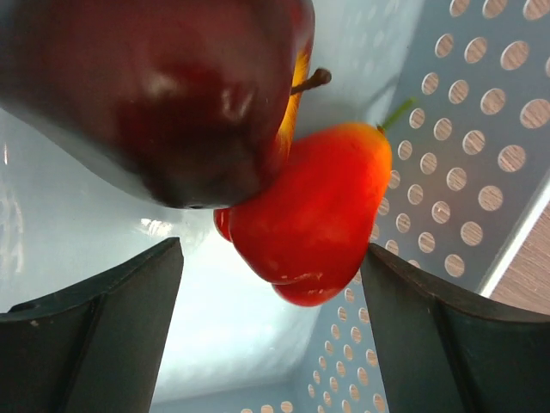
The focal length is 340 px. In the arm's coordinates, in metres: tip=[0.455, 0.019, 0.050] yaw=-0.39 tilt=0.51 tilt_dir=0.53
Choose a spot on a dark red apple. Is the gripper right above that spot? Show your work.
Dark red apple: pixel (165, 94)
Spot straight below the gripper: (270, 246)
Offset right in the image ≈ -0.037 m
Offset up in the image ≈ 0.072 m
Image right, in the arm's axes = (cos(yaw), sin(yaw)) = (cos(-0.39), sin(-0.39)) = (0.925, -0.380)
Image up, in the arm's axes = (-sin(yaw), cos(yaw)) = (0.380, 0.925)
Move = offset right × image right + offset up × image up = -0.037 × (0.925, -0.380) + 0.072 × (0.380, 0.925) = (-0.007, 0.081) m
Goal = tip + move = (0.455, 0.019) + (-0.007, 0.081) = (0.448, 0.100) m
Distance to move = √((-0.007)² + 0.081²) = 0.081 m
Lined up (within 0.02 m)? 0.081 ≥ 0.02, so no
